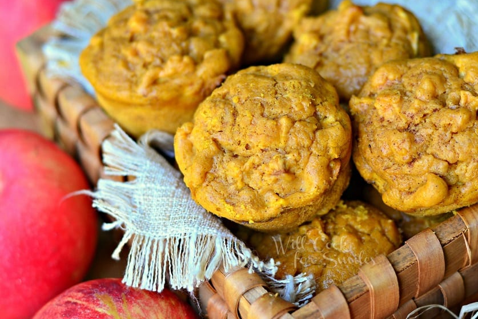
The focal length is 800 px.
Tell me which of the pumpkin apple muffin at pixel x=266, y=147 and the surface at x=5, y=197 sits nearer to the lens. Looks like the pumpkin apple muffin at pixel x=266, y=147.
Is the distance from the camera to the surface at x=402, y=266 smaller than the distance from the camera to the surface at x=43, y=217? Yes.
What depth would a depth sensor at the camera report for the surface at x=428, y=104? About 0.317 m from the camera.
